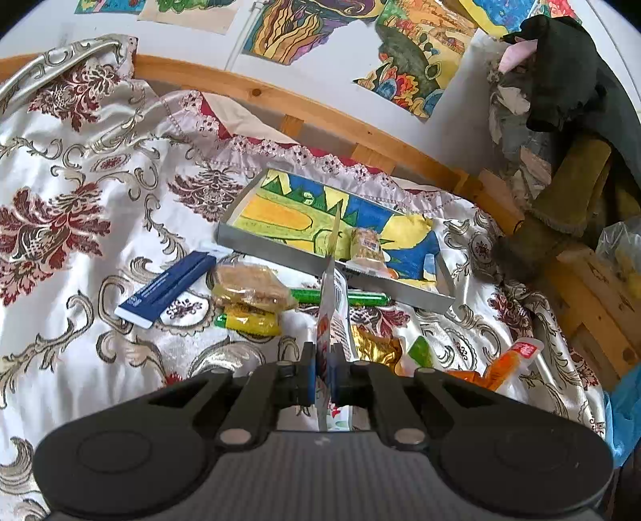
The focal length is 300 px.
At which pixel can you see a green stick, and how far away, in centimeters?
column 361, row 297, 37 centimeters
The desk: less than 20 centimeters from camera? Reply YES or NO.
Desk not visible.
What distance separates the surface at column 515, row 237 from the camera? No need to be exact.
About 45 centimeters.
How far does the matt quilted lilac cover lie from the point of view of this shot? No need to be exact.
No matt quilted lilac cover in this image.
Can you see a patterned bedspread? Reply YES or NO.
YES.
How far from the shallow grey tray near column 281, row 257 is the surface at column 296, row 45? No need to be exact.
About 56 centimeters.
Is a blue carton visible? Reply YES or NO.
YES.
